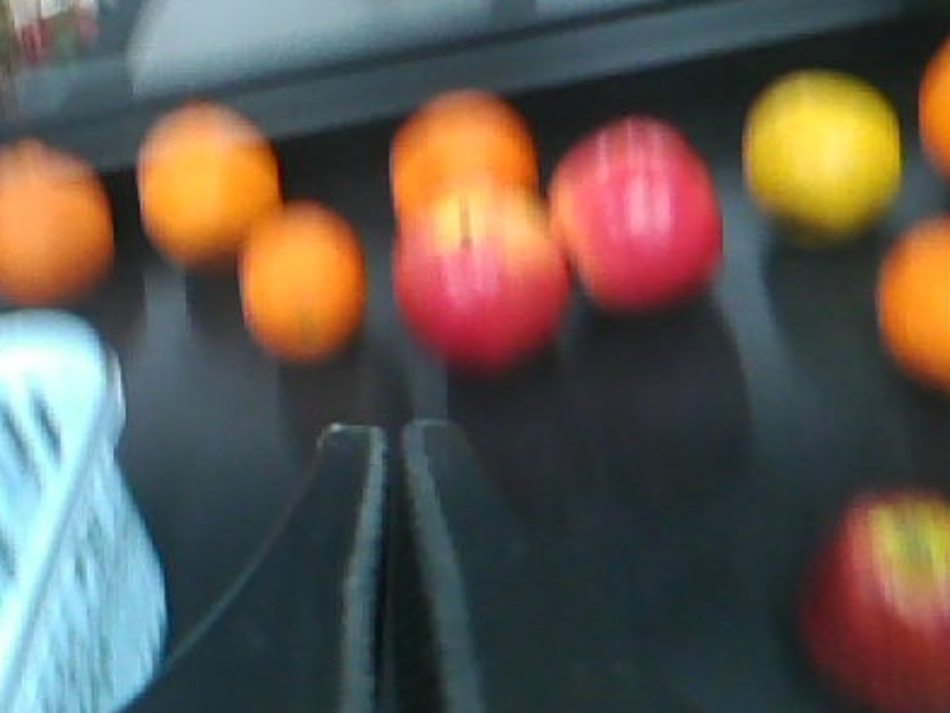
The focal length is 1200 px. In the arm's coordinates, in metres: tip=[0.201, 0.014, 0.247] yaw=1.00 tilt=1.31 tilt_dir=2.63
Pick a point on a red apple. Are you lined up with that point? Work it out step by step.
Red apple: pixel (912, 615)
Spot straight below the gripper: below the picture
Gap right in the picture: about 0.121 m
Gap up in the picture: about 0.162 m
Picture right, in the arm's axes = (cos(yaw), sin(yaw)) = (cos(1.00), sin(1.00)) = (0.540, 0.841)
Picture up, in the arm's axes = (-sin(yaw), cos(yaw)) = (-0.841, 0.540)
Move = gap right * picture right + gap up * picture up = 0.121 * (0.540, 0.841) + 0.162 * (-0.841, 0.540) = (-0.071, 0.189) m
Goal = tip + move = (0.201, 0.014) + (-0.071, 0.189) = (0.130, 0.203) m
Distance to move = sqrt((-0.071)^2 + 0.189^2) = 0.202 m
Lined up (within 0.02 m)? 0.202 >= 0.02, so no
